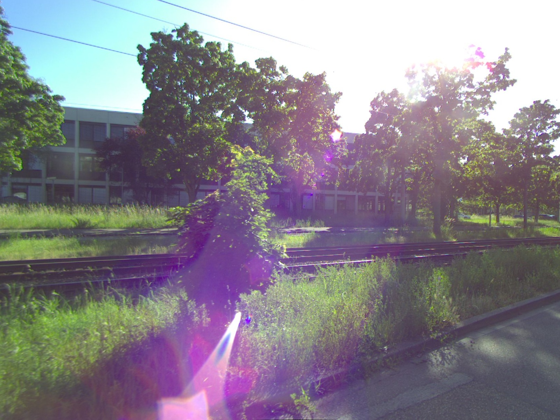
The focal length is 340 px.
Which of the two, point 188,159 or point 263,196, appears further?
point 188,159

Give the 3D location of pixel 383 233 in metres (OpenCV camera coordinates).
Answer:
(5.70, 1.24, 18.61)

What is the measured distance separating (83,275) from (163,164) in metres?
17.1

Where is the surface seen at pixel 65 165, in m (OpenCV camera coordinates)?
(-31.41, -6.34, 52.51)

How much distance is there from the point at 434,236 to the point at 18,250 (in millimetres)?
18582

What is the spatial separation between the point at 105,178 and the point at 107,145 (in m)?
7.86

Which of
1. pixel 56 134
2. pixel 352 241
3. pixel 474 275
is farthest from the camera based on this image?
pixel 56 134

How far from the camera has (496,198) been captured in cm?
4776

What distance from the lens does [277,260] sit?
3.95 metres

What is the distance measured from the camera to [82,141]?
46444 millimetres

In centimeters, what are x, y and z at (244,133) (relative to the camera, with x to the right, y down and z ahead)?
(-150, -316, 1488)

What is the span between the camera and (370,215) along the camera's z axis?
1606 inches

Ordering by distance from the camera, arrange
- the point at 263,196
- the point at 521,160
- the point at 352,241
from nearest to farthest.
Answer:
the point at 263,196, the point at 352,241, the point at 521,160

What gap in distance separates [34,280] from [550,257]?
12287 millimetres

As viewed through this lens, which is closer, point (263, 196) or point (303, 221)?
point (263, 196)

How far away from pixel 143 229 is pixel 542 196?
61096 mm

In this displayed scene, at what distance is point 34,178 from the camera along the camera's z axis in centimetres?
4508

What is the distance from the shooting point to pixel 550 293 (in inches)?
240

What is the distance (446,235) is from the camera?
65.7 feet

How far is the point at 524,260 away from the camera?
740cm

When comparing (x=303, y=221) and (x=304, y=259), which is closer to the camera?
(x=304, y=259)

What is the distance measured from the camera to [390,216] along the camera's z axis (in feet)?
129

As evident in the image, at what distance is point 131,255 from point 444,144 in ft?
59.8
